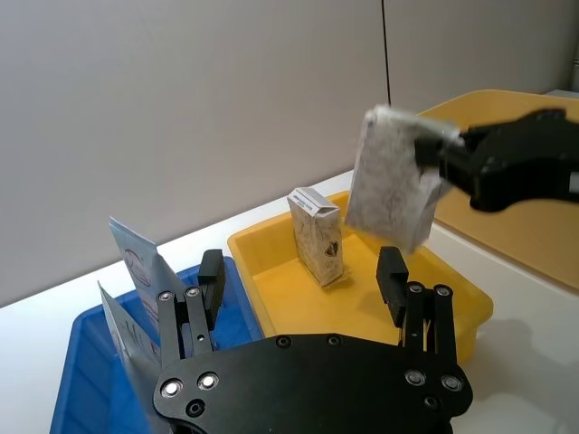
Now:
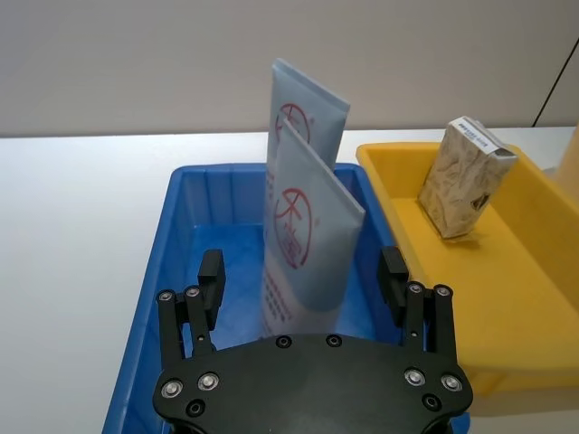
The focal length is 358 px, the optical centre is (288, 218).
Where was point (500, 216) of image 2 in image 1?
[368, 247]
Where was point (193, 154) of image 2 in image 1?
[101, 289]
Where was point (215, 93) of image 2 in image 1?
[106, 231]
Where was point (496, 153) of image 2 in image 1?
[319, 212]
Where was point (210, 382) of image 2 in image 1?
on the gripper
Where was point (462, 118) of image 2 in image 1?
[295, 190]
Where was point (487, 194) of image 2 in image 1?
[334, 242]
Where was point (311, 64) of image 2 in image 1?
[179, 179]
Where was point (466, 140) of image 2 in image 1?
[300, 208]
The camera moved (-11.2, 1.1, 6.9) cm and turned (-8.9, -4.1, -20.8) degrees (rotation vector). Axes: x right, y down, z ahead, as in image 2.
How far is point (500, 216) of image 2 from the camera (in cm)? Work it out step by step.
Match in image 1: (368, 247)
Lens distortion: small
With the camera's turn undone = (368, 247) rotated by (8.9, 4.1, 20.8) degrees = (388, 224)
Disparity in x = 388 - 500 = -112 px
Pixels from centre = 388 - 288 = 100 px
Depth = (focal length * move right - pixels from centre * move ahead) / disparity = (358 * (-11.2) - 100 * 6.9) / (-112) = (-4009.6 - 690) / (-112) = -4699.6 / (-112) = 42.0 cm
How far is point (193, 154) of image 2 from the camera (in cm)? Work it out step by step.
Match in image 1: (101, 289)
Lens distortion: small
With the camera's turn undone = (101, 289) rotated by (8.9, 4.1, 20.8) degrees = (130, 169)
Disparity in x = 130 - 193 = -63 px
Pixels from centre = 130 - 288 = -158 px
Depth = (focal length * move right - pixels from centre * move ahead) / disparity = (358 * (-11.2) - (-158) * 6.9) / (-63) = (-4009.6 - (-1090.2)) / (-63) = -2919.4 / (-63) = 46.3 cm
